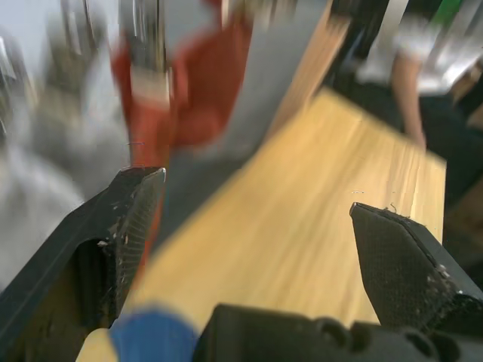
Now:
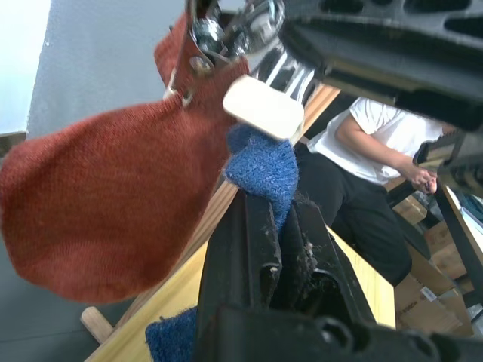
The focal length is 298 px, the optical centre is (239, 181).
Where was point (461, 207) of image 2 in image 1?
out of view
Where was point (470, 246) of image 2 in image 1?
out of view
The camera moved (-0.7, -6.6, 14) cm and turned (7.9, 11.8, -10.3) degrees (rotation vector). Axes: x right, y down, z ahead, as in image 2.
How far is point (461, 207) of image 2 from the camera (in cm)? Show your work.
In image 1: out of view, so can't triangulate
Depth by eye ≈ 89.0 cm
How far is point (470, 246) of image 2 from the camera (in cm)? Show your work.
In image 1: out of view, so can't triangulate
Depth by eye ≈ 75.6 cm
